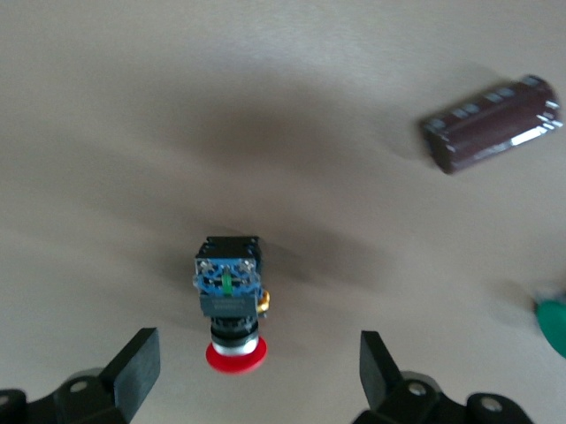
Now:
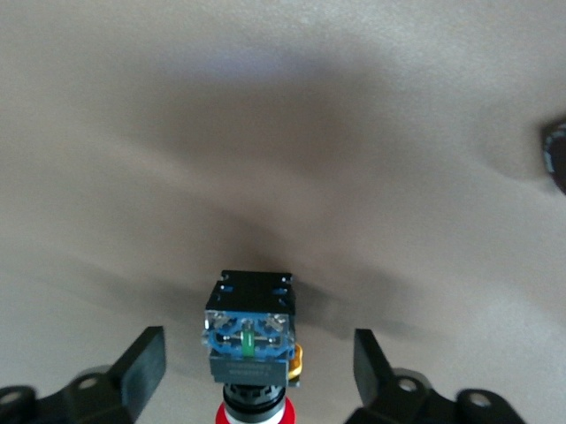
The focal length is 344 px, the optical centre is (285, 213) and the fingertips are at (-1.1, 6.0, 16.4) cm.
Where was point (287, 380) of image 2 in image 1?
[257, 312]
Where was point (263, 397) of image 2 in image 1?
[240, 327]
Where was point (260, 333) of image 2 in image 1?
[235, 275]
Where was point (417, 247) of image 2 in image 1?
[349, 212]
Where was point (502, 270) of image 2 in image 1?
[411, 226]
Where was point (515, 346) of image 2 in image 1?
[428, 285]
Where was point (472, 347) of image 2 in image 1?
[398, 287]
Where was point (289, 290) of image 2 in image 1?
[256, 246]
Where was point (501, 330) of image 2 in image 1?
[417, 272]
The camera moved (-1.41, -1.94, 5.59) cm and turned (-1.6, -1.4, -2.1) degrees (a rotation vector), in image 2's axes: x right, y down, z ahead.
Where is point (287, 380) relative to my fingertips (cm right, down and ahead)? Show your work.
Same point in image 1: (257, 312)
Lens distortion: small
With the camera's turn undone = (257, 312) rotated by (1.6, 1.4, 2.1) degrees = (262, 301)
Shift in y = 301 - 380 = -79 px
Pixels from centre = 301 - 213 = 88 px
Depth = (focal length * move down - pixels from centre * move ahead) / shift = (344 * (-1.94) - 88 * 5.59) / (-79) = (-667.36 - 491.92) / (-79) = -1159.28 / (-79) = 14.7 cm
Right of the camera = (x - centre x) * depth / focal length = (287 - 285) * 14.7 / 344 = 0.1 cm
Down from the camera = (y - centre y) * depth / focal length = (380 - 213) * 14.7 / 344 = 7.1 cm
Offset = (right, down, depth) - fingertips = (0.1, 7.1, 14.7) - (-1.1, 6.0, 16.4) = (1.2, 1.1, -1.7) cm
Between the fingers? maybe
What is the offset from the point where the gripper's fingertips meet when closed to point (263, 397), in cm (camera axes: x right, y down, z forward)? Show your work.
Same point in image 1: (240, 327)
Lens distortion: small
With the camera's turn undone = (240, 327) rotated by (1.6, 1.4, 2.1) degrees = (245, 315)
Shift in y = 315 - 397 = -82 px
Pixels from centre = 315 - 213 = 102 px
Depth = (focal length * move down - pixels from centre * move ahead) / shift = (344 * (-1.94) - 102 * 5.59) / (-82) = (-667.36 - 570.18) / (-82) = -1237.54 / (-82) = 15.1 cm
Right of the camera = (x - centre x) * depth / focal length = (263 - 285) * 15.1 / 344 = -1.0 cm
Down from the camera = (y - centre y) * depth / focal length = (397 - 213) * 15.1 / 344 = 8.1 cm
Offset = (right, down, depth) - fingertips = (-1.0, 8.1, 15.1) - (-1.1, 6.0, 16.4) = (0.1, 2.1, -1.3) cm
Between the fingers? no
